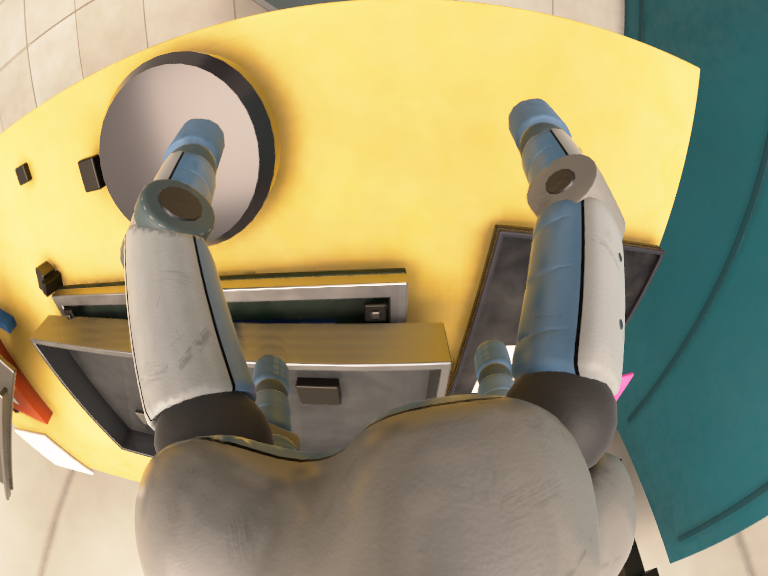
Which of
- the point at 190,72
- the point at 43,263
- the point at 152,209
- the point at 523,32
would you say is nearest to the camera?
the point at 152,209

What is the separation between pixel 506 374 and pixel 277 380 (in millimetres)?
122

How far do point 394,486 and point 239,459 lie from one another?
0.024 meters

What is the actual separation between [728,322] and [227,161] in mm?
997

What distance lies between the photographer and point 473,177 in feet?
0.781

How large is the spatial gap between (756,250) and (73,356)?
4.066 feet

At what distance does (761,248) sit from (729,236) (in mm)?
102

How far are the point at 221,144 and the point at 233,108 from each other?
0.084 meters

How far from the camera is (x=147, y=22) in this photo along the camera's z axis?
60.2cm

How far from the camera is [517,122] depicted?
0.346ft

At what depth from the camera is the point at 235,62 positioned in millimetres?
176

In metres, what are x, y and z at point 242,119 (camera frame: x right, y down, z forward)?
(-0.084, -0.100, 0.172)

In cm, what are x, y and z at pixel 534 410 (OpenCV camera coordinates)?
(1.7, 1.4, 3.4)

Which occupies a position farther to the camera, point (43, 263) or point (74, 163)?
point (43, 263)

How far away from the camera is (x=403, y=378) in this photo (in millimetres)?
301

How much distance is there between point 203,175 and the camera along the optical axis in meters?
0.085

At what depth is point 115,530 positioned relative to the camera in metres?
0.884

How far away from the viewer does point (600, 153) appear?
0.224 metres

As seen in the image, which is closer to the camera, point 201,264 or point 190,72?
point 201,264

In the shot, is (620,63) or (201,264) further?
(620,63)

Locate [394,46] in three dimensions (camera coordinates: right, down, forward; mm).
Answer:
(7, -156, 180)

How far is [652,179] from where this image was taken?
9.26 inches

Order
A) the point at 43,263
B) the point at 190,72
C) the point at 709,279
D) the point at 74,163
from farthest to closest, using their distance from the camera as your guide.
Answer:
the point at 709,279 → the point at 43,263 → the point at 74,163 → the point at 190,72
